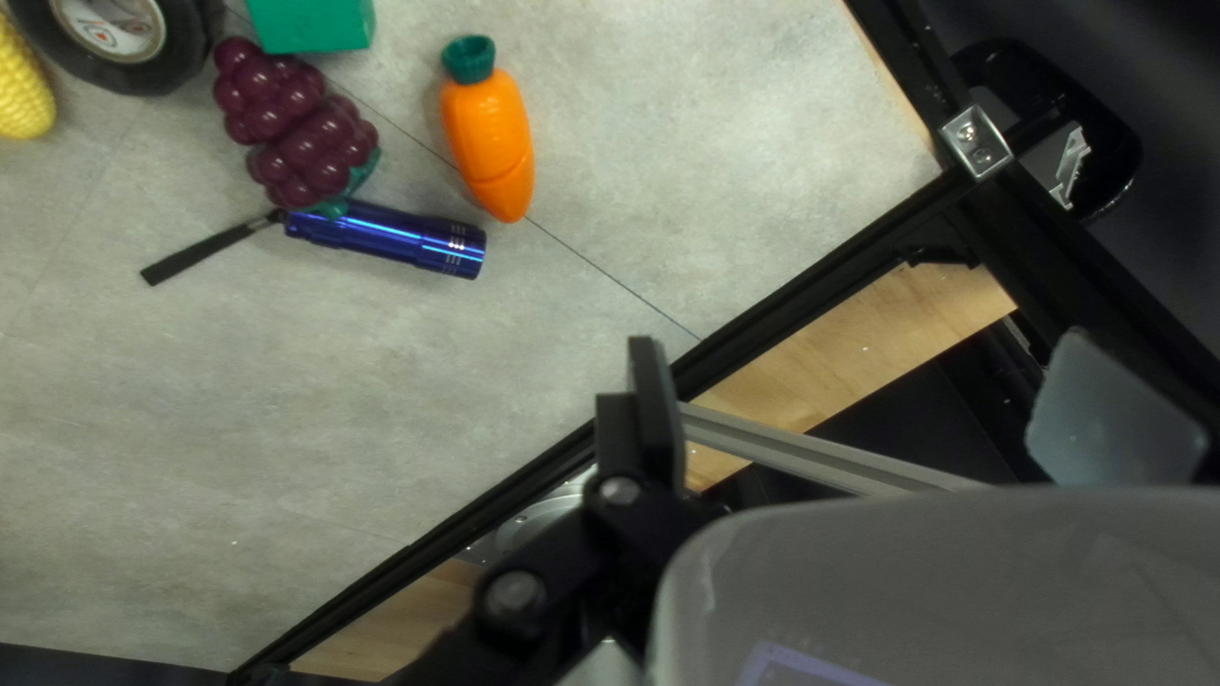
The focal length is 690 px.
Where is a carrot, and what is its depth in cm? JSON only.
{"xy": [490, 138], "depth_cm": 27.1}
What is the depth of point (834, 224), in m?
0.371
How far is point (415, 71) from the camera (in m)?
0.278
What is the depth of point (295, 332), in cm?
37.2
